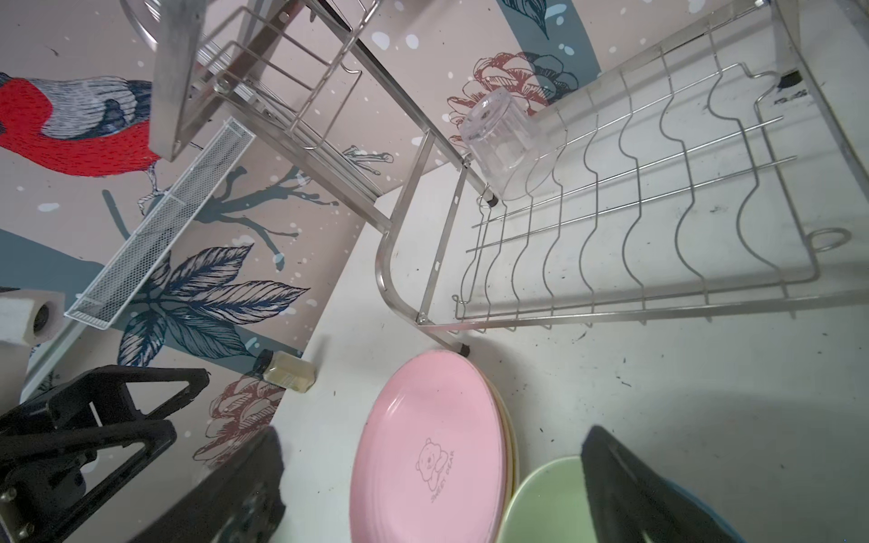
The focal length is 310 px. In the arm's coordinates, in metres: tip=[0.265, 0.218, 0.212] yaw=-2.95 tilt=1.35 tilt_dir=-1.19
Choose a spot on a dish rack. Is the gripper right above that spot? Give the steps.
Dish rack: at (689, 206)
Where the gripper would land: (629, 527)
Gap right in the picture ≈ 0.145 m
Gap up in the picture ≈ 0.195 m
Picture right, in the arm's axes = (cos(yaw), sin(yaw)) = (cos(-2.95), sin(-2.95)) = (-0.982, -0.190)
Picture up, in the arm's axes = (-sin(yaw), cos(yaw)) = (0.190, -0.982)
Move = gap right × picture right + gap up × picture up = 0.145 × (-0.982, -0.190) + 0.195 × (0.190, -0.982) = (-0.105, -0.219) m
Target = tip + move = (0.265, 0.218) + (-0.105, -0.219) = (0.160, -0.001) m
Length of the move = √((-0.105)² + (-0.219)²) = 0.243 m
Lined up (within 0.02 m)? 0.243 ≥ 0.02, so no
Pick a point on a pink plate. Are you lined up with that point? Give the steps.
Pink plate: at (430, 466)
Where the gripper would land: (629, 527)
Gap right in the picture ≈ -0.156 m
Gap up in the picture ≈ 0.058 m
Picture right, in the arm's axes = (cos(yaw), sin(yaw)) = (cos(-2.95), sin(-2.95)) = (-0.982, -0.190)
Picture up, in the arm's axes = (-sin(yaw), cos(yaw)) = (0.190, -0.982)
Move = gap right × picture right + gap up × picture up = -0.156 × (-0.982, -0.190) + 0.058 × (0.190, -0.982) = (0.164, -0.027) m
Target = tip + move = (0.265, 0.218) + (0.164, -0.027) = (0.429, 0.191) m
Length of the move = √(0.164² + (-0.027)²) = 0.166 m
Lined up (within 0.02 m)? 0.166 ≥ 0.02, so no
